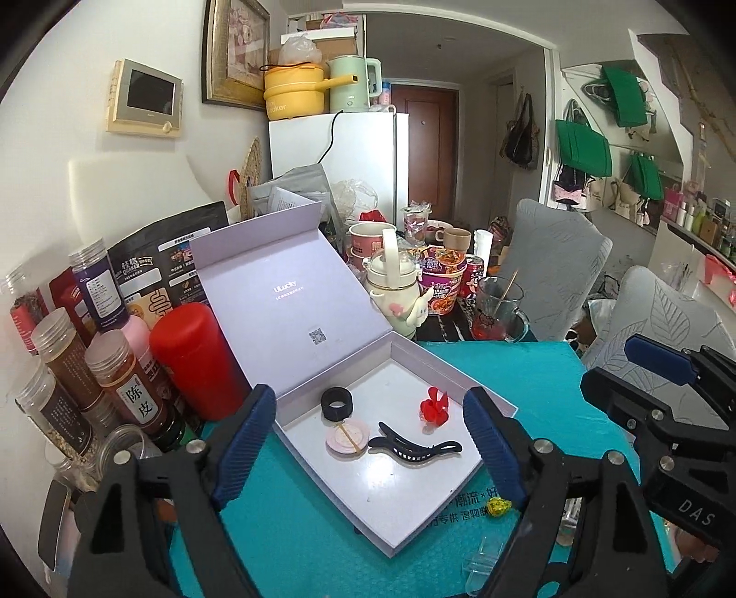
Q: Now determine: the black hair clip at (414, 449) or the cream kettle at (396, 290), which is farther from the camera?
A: the cream kettle
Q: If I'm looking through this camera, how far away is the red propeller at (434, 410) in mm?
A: 339mm
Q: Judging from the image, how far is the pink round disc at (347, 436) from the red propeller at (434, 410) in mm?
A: 113mm
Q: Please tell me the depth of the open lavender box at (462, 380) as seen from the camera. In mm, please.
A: 352mm
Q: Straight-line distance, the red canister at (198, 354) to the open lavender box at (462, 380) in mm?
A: 338mm
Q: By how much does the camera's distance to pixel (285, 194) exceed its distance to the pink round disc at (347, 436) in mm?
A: 226mm
